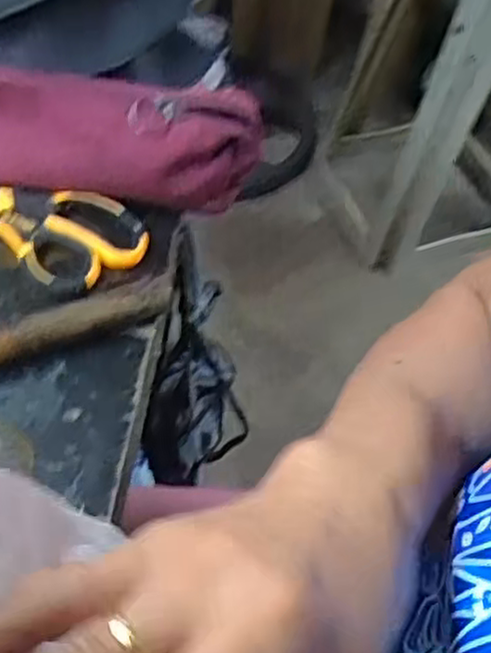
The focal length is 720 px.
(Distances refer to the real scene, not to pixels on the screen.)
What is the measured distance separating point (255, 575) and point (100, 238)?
340 millimetres

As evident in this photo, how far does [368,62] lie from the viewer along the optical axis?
1441 mm

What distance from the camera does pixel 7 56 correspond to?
52.6cm

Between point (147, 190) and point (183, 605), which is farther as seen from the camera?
point (147, 190)

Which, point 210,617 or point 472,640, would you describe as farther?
point 472,640

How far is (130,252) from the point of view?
1.562ft

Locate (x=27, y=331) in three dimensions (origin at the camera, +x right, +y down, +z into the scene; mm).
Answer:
(-125, 3, 410)

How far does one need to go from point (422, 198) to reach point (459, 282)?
3.444 ft

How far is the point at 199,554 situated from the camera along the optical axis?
18.7 cm

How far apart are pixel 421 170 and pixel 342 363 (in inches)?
13.66

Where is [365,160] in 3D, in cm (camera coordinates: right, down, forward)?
(23.3, -32.1, 163.2)

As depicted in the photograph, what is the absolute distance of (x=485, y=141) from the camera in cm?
156.9

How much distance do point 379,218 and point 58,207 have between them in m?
1.012

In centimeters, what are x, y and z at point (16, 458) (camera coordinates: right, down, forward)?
(-12.5, 7.1, 38.0)

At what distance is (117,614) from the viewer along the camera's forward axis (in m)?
0.178

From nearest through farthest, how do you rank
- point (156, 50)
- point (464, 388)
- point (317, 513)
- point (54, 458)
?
point (317, 513) → point (464, 388) → point (54, 458) → point (156, 50)

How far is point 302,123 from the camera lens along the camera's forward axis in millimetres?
1662

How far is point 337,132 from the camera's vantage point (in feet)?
5.110

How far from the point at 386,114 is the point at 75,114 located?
49.60 inches

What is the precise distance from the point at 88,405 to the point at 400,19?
1202 mm

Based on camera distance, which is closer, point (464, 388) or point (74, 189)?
point (464, 388)

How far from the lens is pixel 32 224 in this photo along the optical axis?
478 millimetres

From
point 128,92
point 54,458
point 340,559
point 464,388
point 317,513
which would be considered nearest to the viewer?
point 340,559
